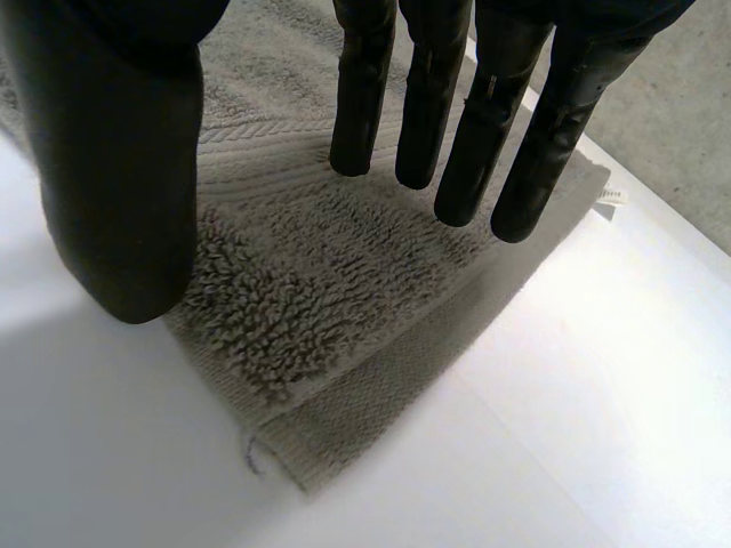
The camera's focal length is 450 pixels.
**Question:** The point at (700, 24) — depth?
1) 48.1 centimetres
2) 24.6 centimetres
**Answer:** 1

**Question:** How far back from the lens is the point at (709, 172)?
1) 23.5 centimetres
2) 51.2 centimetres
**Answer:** 2

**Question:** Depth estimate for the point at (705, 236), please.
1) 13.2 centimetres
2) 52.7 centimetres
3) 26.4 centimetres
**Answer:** 2

